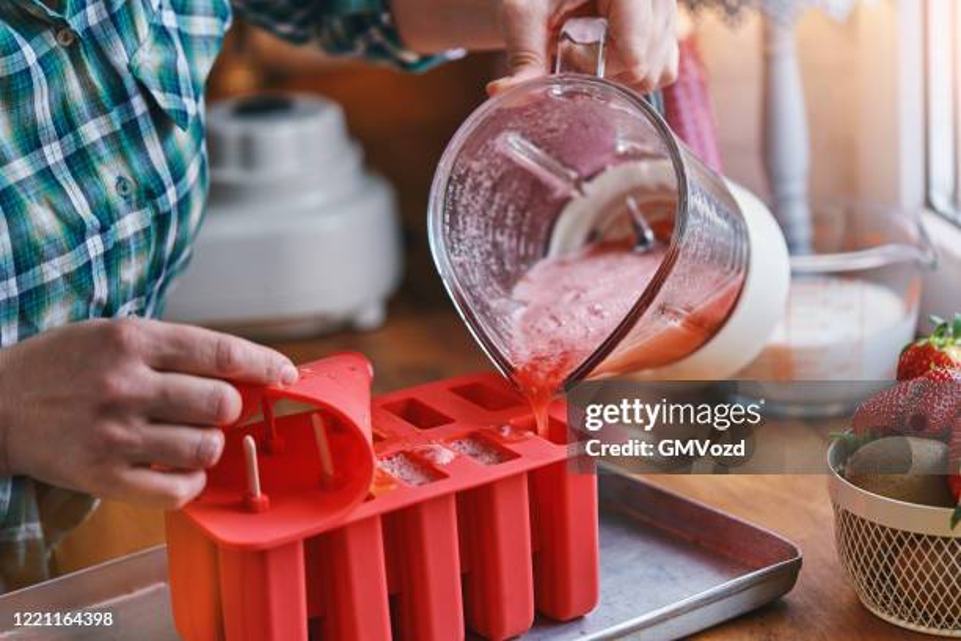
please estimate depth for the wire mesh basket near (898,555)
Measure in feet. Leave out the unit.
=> 4.3
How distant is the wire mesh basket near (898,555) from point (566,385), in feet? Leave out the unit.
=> 0.7
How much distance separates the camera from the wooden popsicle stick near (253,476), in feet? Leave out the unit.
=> 3.9
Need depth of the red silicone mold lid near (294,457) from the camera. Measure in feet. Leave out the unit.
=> 4.2
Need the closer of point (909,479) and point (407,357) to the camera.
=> point (909,479)
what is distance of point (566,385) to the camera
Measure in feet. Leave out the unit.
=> 4.3
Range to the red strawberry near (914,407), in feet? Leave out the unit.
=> 4.3
